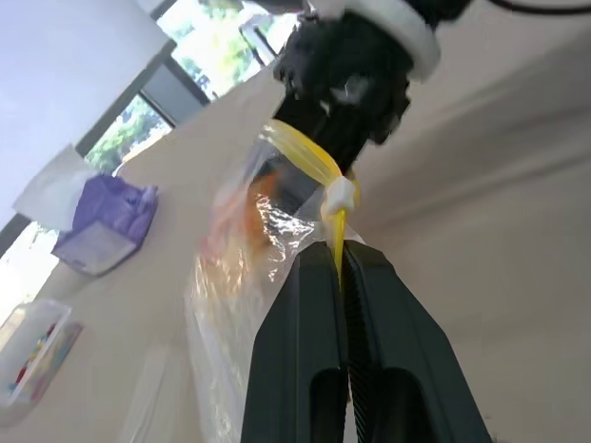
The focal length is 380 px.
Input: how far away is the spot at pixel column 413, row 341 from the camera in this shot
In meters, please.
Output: 0.06 meters.
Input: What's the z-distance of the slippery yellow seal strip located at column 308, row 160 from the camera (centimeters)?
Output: 15 centimeters.
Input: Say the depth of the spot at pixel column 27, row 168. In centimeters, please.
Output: 74 centimeters.
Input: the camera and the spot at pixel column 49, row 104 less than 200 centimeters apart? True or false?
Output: True.
